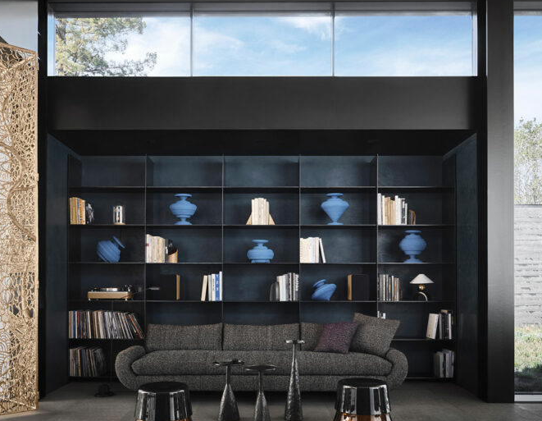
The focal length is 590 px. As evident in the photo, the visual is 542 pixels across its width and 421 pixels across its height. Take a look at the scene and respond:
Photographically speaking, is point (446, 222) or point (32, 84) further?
point (446, 222)

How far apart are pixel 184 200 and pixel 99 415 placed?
2.67 m

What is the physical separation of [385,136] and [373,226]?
1.19 meters

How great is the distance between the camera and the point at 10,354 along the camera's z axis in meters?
5.49

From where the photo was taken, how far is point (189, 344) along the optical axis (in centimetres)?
648

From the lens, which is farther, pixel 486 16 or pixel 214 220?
pixel 214 220

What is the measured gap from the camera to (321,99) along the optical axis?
6189mm

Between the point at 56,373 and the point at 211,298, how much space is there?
1.89 m

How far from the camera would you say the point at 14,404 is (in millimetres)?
5502

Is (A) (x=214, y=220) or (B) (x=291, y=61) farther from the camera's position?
(A) (x=214, y=220)

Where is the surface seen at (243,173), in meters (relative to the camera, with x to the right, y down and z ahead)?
(-0.35, -0.46, 7.45)

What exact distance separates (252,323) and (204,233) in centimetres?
126

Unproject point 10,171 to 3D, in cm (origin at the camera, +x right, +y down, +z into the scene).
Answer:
(-243, -36, 547)

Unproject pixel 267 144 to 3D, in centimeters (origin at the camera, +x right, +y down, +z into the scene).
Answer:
(-4, -75, 679)

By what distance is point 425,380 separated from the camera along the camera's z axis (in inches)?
280

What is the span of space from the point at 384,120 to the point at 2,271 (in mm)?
4036

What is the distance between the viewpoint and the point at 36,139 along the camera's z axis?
5536mm

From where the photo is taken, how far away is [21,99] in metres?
5.59

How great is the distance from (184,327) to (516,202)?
12.5 feet

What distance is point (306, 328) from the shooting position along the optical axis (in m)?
6.64

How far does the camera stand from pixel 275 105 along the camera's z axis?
6.17m
